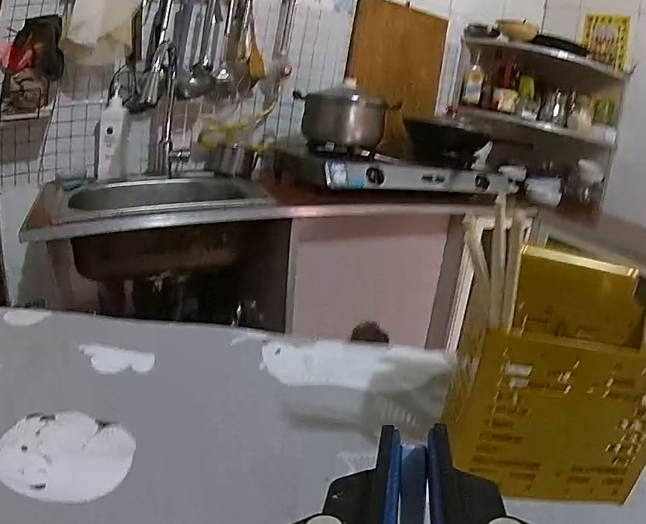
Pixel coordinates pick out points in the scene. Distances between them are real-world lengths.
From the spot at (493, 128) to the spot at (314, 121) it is 103 cm.
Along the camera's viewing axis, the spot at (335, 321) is 129 cm out.
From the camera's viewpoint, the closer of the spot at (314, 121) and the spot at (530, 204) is the spot at (314, 121).
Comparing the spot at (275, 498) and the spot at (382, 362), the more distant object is the spot at (382, 362).
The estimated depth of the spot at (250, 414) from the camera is 35 cm.
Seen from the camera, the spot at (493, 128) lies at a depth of 195 cm.
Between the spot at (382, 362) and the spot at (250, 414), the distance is 14 cm.
